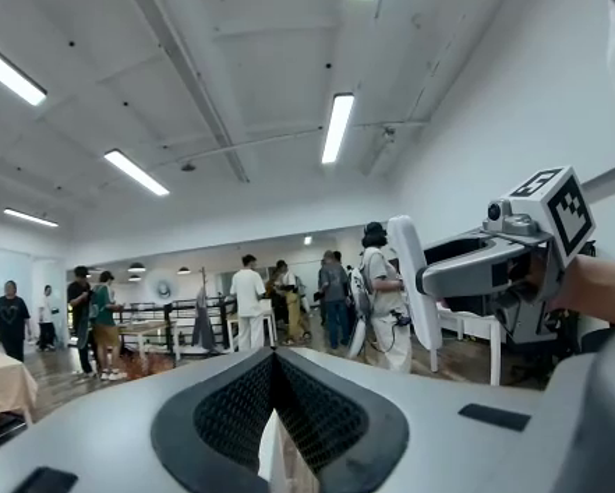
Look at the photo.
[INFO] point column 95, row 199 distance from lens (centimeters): 326.0
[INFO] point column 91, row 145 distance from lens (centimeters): 207.3
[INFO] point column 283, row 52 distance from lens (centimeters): 173.0
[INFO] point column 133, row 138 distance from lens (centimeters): 233.4
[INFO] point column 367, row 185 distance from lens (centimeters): 415.4
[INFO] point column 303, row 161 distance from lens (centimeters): 381.6
